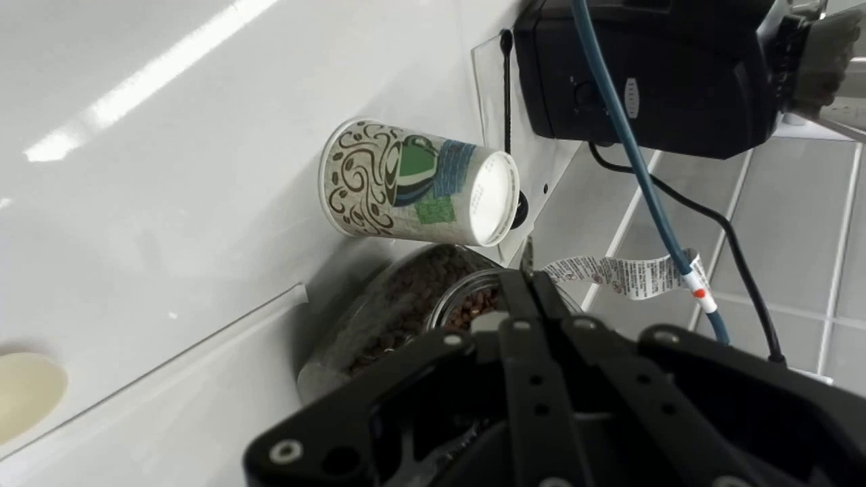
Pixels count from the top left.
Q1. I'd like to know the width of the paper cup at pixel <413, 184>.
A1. The paper cup at pixel <413, 184>: about 69 mm.

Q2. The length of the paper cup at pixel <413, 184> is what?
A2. Somewhere around 136 mm.

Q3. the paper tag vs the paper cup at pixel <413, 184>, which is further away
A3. Looks like the paper tag.

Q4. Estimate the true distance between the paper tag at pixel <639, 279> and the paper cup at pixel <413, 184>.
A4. ~220 mm

